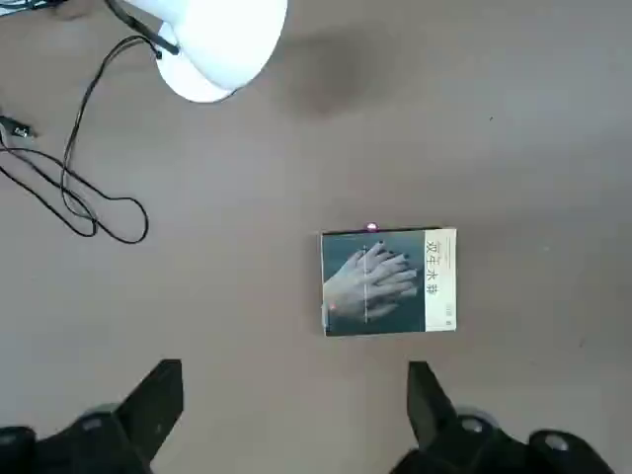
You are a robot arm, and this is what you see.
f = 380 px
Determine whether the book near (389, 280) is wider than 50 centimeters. no
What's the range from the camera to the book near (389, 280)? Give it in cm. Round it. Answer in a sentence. It's roughly 60 centimeters from the lens.
